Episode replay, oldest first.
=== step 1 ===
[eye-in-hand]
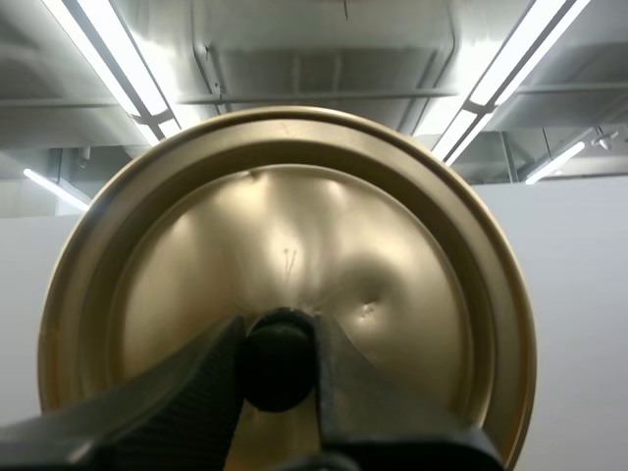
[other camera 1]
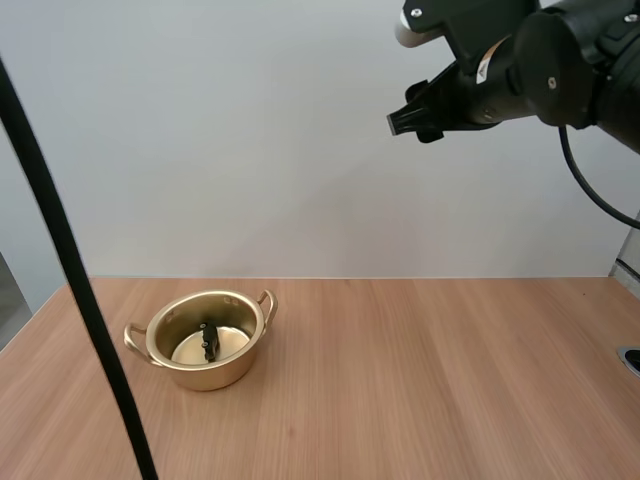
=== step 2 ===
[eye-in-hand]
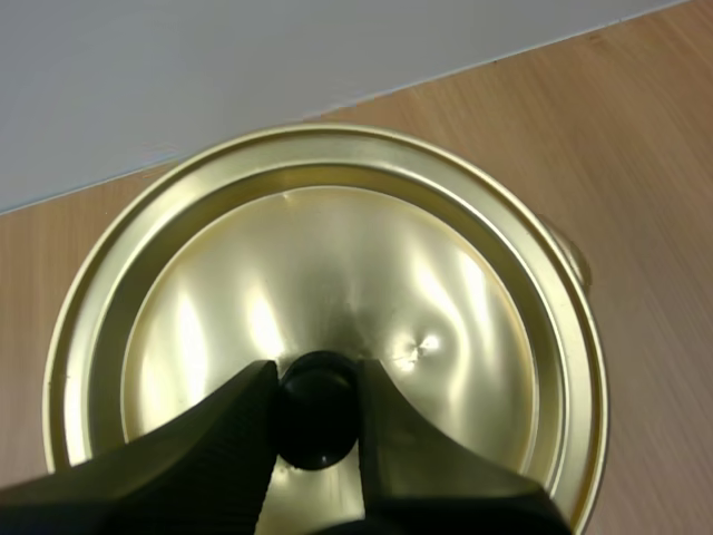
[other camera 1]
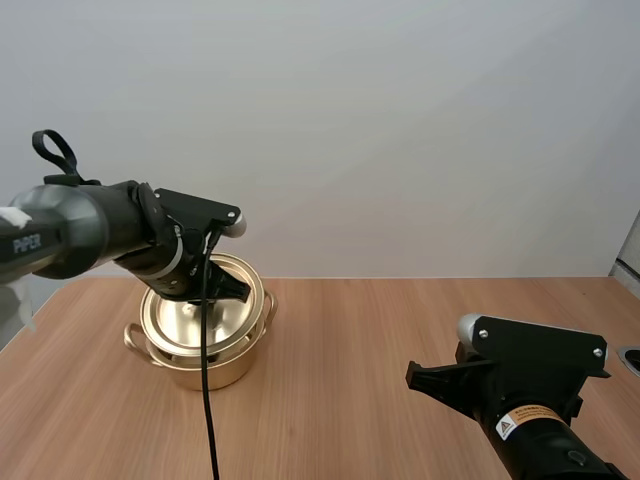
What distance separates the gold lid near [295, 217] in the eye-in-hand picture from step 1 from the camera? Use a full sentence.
The depth of the gold lid near [295, 217] in the eye-in-hand picture from step 1 is 6.1 inches.
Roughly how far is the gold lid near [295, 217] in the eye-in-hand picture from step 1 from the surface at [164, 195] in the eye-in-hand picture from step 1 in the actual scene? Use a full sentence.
The Euclidean distance from the gold lid near [295, 217] in the eye-in-hand picture from step 1 to the surface at [164, 195] in the eye-in-hand picture from step 1 measures 2.1 inches.
